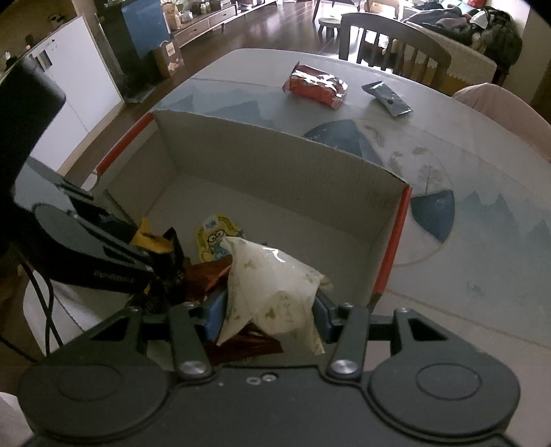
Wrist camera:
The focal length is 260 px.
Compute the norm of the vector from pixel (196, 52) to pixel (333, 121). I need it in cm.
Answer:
Roughly 256.3cm.
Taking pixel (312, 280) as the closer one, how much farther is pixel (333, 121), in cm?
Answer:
The gap is 23.2cm.
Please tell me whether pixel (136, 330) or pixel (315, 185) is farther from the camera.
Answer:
Pixel (315, 185) is the farther one.
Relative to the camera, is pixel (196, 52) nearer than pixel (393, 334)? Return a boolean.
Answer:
false
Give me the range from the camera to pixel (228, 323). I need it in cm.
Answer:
The camera is 12.6cm from pixel (228, 323).
